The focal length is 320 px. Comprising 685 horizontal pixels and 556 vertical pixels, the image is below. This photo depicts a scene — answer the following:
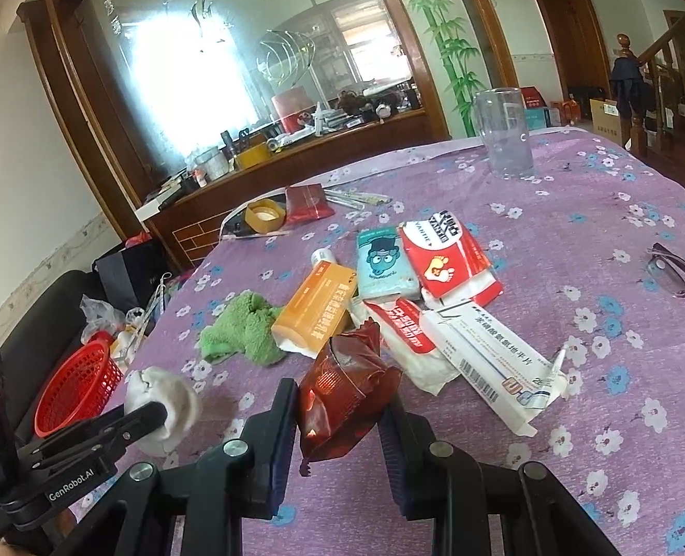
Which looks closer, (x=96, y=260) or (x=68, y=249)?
(x=96, y=260)

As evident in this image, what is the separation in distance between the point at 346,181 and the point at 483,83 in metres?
0.634

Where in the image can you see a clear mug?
[503,134]

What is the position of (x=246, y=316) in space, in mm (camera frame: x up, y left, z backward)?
(-34, 87, -276)

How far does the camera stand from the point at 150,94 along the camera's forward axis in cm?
105.6

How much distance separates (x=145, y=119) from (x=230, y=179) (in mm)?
694

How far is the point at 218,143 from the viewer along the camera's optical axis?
111.6cm

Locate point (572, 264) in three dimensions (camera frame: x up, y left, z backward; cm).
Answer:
(1.9, -23.3, -26.1)

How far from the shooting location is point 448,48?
78.1cm

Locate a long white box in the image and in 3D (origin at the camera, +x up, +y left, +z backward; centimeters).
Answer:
(495,367), at (-5.7, -10.1, -18.5)

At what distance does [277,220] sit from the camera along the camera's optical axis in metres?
0.590

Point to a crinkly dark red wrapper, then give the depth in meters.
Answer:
(345, 388), 0.096 meters

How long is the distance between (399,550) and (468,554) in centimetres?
13.5

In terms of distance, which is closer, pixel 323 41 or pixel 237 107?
pixel 323 41

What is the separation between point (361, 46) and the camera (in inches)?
33.33

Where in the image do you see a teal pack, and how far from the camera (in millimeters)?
[384, 264], 292 millimeters

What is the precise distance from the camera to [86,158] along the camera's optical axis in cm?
110.5

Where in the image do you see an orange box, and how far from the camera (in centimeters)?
(317, 307), 27.5 centimeters

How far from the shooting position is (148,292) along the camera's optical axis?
1191 millimetres

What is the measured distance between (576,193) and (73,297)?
1.662 meters

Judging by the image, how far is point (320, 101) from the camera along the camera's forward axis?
968 mm

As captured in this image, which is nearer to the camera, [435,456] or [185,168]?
[435,456]
